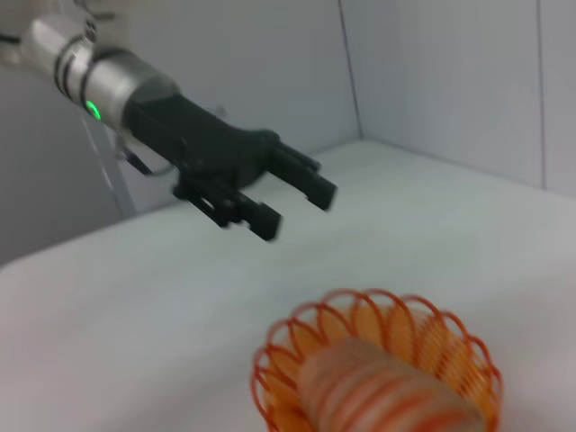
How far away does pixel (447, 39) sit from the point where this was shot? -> 654 millimetres from the camera.
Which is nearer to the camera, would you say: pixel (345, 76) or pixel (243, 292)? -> Pixel (243, 292) is nearer the lens.
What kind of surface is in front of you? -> It is a smooth, plain white surface, like a tabletop.
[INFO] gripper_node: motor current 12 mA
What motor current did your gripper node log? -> The logged motor current was 12 mA.
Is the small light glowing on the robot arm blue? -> No, it's green.
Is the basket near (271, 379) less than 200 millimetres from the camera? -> No.
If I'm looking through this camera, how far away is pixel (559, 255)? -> Its depth is about 477 millimetres.
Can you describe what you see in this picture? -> A robot arm with a black two-fingered gripper is above a white surface, near an orange basket holding a rounded, pinkish-tan item with orange stripes.
